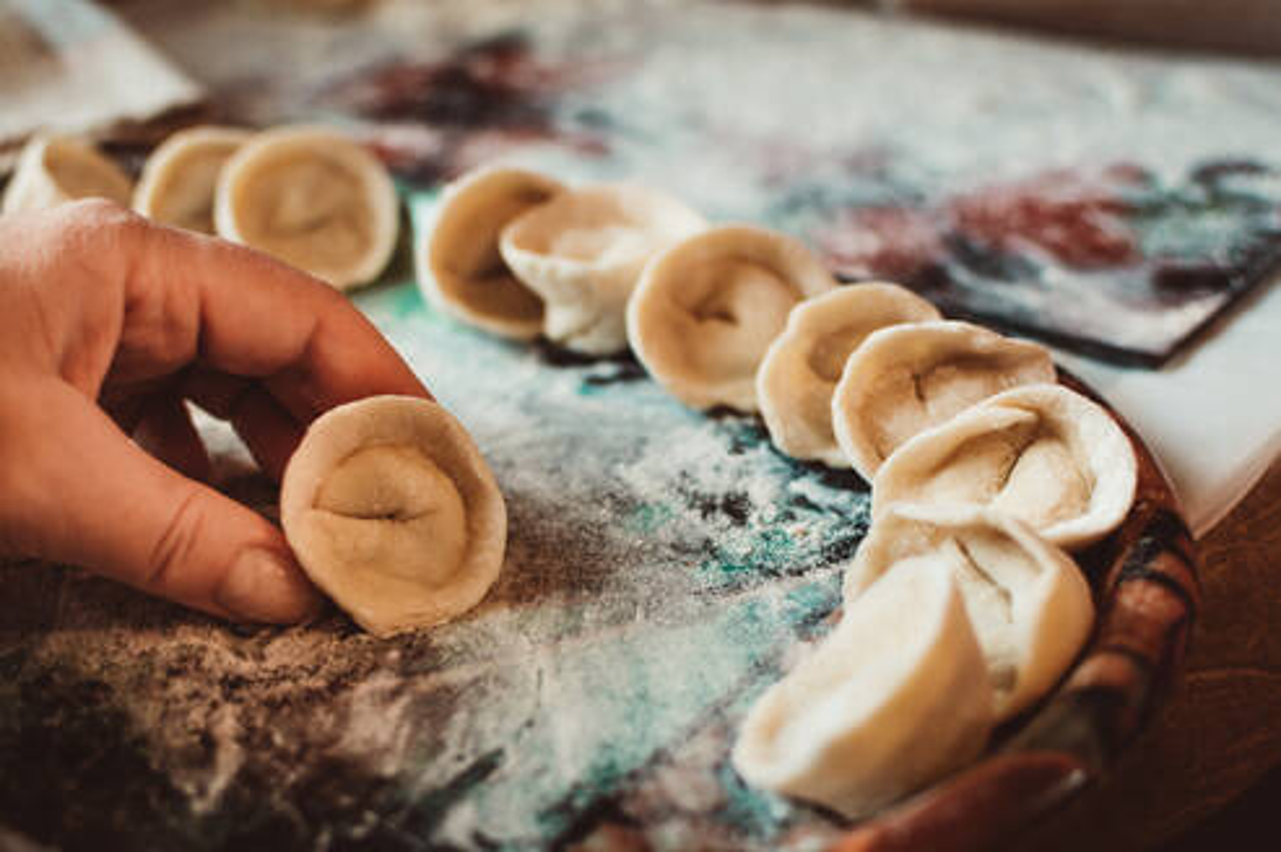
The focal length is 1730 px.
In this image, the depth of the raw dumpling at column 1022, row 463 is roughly 29.6 cm.
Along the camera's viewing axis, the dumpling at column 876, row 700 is 24.5 cm out.
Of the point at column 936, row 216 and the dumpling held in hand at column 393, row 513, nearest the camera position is the dumpling held in hand at column 393, row 513.
